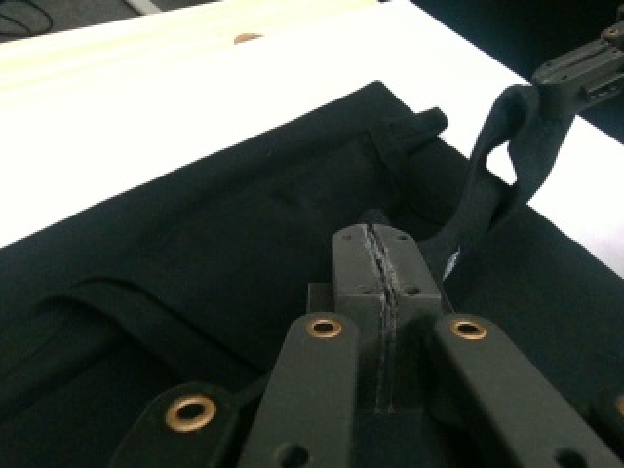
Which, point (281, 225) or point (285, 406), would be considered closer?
point (285, 406)

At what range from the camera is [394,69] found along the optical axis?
0.439 metres

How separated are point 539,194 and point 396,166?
144 millimetres

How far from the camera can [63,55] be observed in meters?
0.350

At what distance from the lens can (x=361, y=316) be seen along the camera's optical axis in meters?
0.082

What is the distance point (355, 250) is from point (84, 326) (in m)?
0.157

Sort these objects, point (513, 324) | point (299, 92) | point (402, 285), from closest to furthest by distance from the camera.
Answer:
point (402, 285) < point (513, 324) < point (299, 92)

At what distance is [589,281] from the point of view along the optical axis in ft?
1.029

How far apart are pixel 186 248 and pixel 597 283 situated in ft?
0.990

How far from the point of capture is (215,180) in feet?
0.910

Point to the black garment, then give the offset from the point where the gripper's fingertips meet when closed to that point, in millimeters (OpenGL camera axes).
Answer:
(213, 283), offset (-69, -20, -122)

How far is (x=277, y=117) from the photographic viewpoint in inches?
13.44

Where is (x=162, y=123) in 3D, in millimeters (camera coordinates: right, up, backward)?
(-105, 78, -303)

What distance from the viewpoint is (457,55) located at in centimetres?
49.7

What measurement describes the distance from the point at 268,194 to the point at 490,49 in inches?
16.72

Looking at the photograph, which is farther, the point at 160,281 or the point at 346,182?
the point at 346,182

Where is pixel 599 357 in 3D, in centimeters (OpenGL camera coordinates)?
(19.2, -8.3, -27.1)

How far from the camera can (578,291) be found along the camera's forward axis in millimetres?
304
